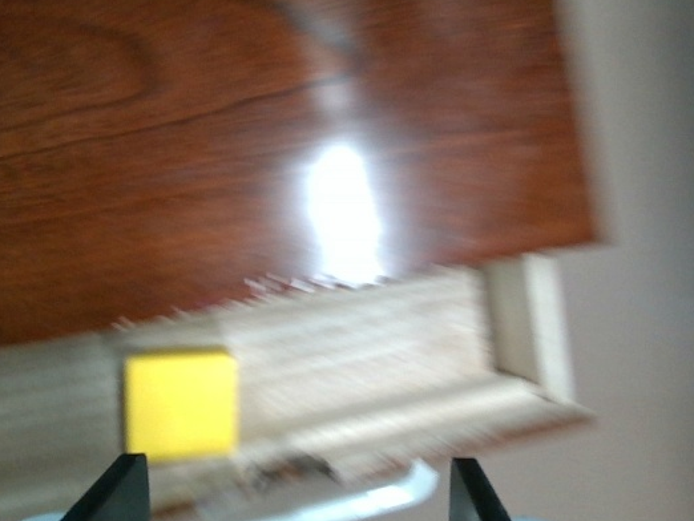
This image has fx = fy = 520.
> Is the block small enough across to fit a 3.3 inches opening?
Yes.
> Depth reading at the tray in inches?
12.5 inches.
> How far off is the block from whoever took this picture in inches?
10.4 inches.
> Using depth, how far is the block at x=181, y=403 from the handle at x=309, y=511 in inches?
3.6 inches.
